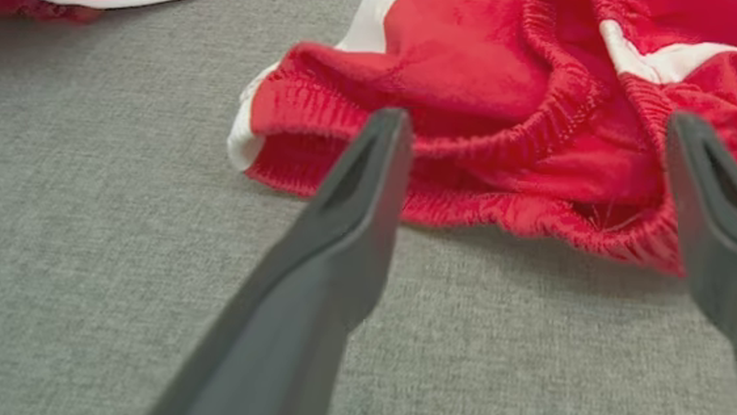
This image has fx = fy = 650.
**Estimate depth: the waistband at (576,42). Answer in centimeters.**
The waistband at (576,42) sits about 18.1 centimeters away.

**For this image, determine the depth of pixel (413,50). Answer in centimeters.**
I'd say 17.9 centimeters.

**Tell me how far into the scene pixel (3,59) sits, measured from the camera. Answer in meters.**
I'd say 0.259 meters.

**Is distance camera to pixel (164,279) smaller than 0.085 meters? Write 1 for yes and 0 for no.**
0

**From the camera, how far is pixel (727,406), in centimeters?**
15.5 centimeters.

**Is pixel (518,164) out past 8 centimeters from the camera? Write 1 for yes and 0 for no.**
1

